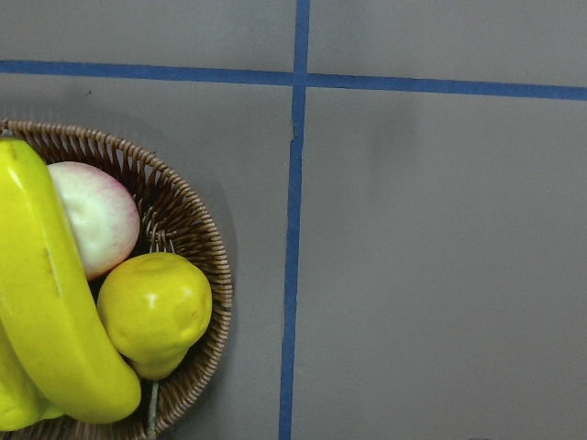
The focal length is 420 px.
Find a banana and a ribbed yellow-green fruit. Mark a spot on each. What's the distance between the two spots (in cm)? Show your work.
Banana: pixel (54, 303), depth ≈ 21.4 cm
Ribbed yellow-green fruit: pixel (151, 307), depth ≈ 24.9 cm
Gap across the image ≈ 3.9 cm
Depth gap = 24.9 - 21.4 = 3.5 cm
Distance = √(gap across the image² + depth gap²) = √(3.9² + 3.5²) = 5.2 cm
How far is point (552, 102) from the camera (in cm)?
33.5
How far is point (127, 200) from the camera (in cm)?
27.9
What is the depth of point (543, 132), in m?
0.336
